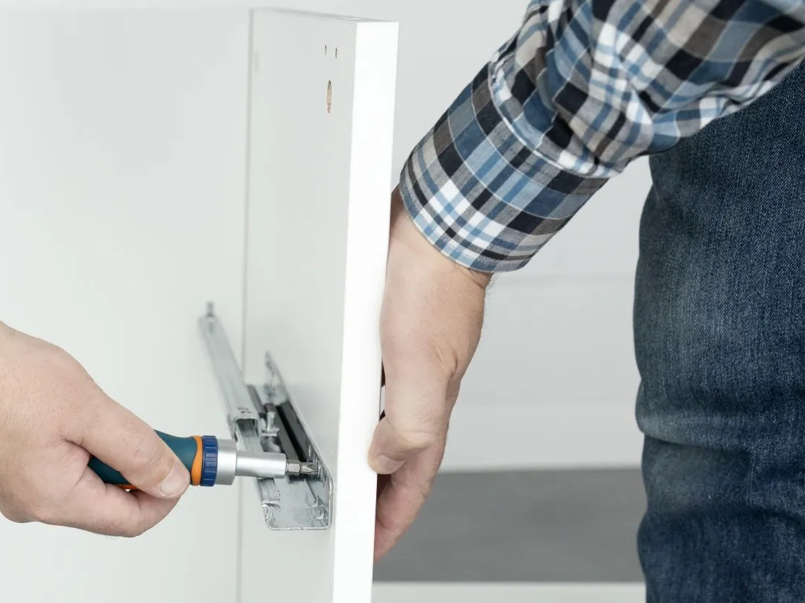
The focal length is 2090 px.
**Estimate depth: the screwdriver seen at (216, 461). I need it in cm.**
~122 centimetres

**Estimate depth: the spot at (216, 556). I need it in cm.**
~171 centimetres

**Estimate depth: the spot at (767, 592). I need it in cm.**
~130 centimetres

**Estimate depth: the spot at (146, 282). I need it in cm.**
~164 centimetres

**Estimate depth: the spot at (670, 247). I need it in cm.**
~136 centimetres

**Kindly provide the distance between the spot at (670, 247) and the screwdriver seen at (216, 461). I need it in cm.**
~36 centimetres

